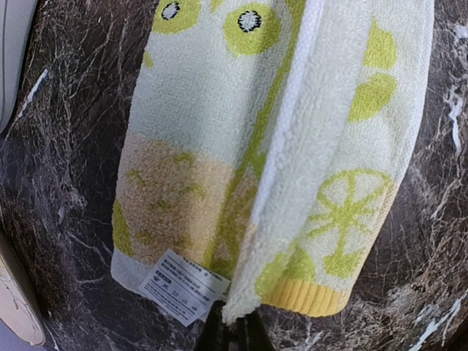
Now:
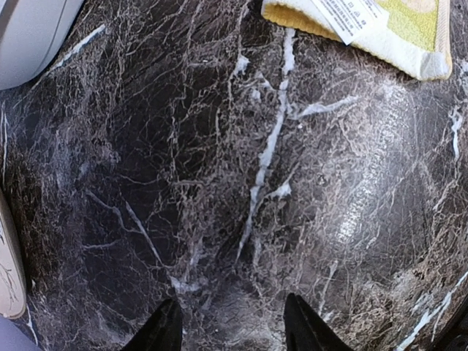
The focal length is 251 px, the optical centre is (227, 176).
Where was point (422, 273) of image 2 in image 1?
[422, 286]
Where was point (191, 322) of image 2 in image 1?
[186, 344]
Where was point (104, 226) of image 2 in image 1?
[90, 263]
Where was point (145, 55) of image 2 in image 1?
[85, 95]
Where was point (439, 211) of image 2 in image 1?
[439, 219]
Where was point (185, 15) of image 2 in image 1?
[112, 43]
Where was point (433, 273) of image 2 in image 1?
[436, 284]
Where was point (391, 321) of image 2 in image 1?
[391, 334]
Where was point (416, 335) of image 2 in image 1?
[423, 343]
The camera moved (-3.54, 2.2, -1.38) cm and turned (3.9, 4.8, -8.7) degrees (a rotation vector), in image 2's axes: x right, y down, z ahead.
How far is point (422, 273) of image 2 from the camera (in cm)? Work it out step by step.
Same point in image 1: (422, 286)
Lens distortion: too large to triangulate
Depth ≈ 12.0 cm
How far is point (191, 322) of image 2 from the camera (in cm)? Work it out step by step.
Same point in image 1: (186, 344)
Lens distortion: too large to triangulate
Depth ≈ 15.2 cm
